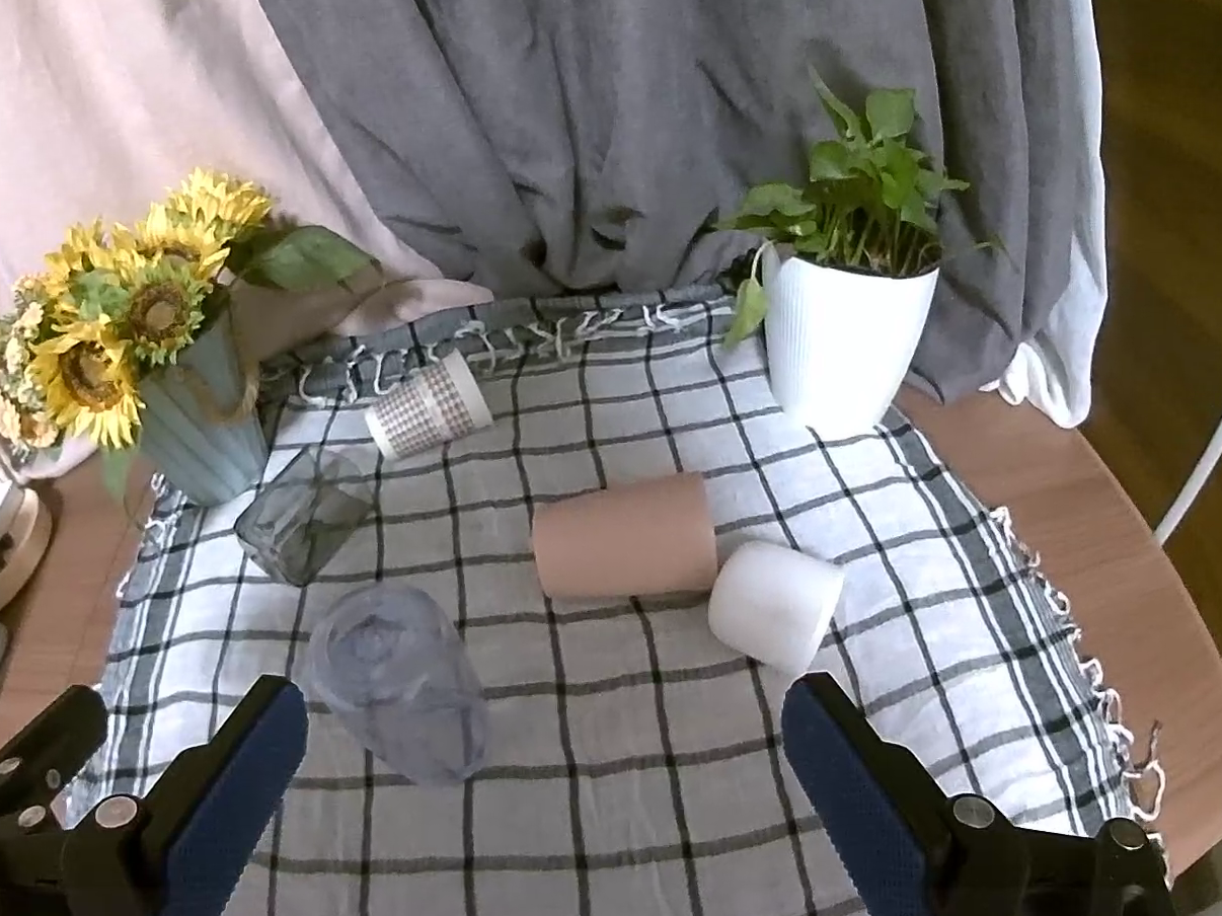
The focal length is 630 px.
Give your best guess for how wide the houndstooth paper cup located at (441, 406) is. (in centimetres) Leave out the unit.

6.1

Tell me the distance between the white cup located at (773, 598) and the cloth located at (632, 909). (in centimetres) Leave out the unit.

18.2

